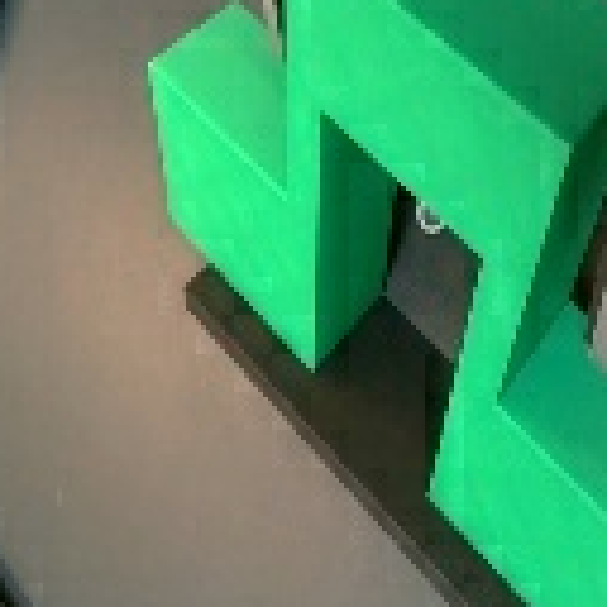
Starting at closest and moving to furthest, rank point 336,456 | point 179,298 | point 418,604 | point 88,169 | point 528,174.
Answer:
point 528,174, point 336,456, point 418,604, point 179,298, point 88,169

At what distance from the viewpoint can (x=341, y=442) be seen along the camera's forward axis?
19.9cm

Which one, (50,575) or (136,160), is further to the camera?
(50,575)

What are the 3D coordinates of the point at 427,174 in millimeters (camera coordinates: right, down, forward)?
(23, -18, 135)

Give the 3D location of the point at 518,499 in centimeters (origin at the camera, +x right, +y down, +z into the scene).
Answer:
(4.7, 3.3, 16.0)

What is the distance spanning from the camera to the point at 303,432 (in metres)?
0.204

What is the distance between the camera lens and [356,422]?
202 millimetres

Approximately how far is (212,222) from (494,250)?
0.101m

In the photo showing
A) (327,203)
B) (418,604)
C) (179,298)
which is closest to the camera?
(327,203)

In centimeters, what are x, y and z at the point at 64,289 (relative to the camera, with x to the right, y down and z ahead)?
(-9.1, -0.4, 30.3)

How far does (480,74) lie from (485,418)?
0.062 m

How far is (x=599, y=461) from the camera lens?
0.475 ft

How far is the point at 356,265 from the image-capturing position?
19.9 centimetres

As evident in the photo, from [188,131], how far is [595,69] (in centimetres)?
11.2

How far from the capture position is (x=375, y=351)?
0.699 ft

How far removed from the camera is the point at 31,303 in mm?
314

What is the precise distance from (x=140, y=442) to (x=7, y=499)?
78 millimetres

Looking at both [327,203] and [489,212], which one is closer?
[489,212]

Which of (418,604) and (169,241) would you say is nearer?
(418,604)

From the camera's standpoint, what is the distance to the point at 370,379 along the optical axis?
209mm

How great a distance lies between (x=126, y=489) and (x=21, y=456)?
5.7 cm

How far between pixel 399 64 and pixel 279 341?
97 millimetres

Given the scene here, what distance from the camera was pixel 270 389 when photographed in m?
0.210
